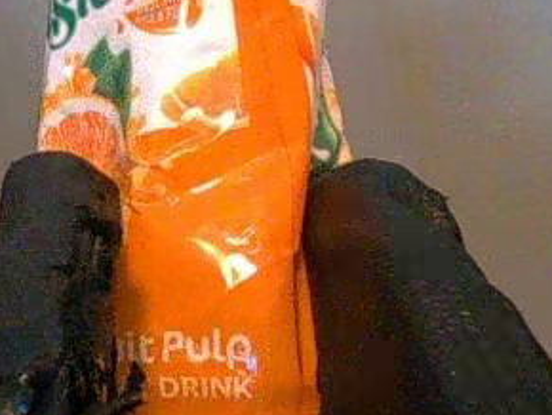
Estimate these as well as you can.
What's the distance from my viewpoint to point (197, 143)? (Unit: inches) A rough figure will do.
Roughly 4 inches from the viewpoint.
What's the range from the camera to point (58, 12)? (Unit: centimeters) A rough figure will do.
11 centimeters from the camera.
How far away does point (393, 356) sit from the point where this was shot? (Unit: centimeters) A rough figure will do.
Close to 7 centimeters.
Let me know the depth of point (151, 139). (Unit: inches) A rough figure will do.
It's about 4 inches away.
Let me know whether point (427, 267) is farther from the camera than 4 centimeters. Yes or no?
Yes
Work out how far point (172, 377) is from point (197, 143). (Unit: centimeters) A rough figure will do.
I'd say 3 centimeters.
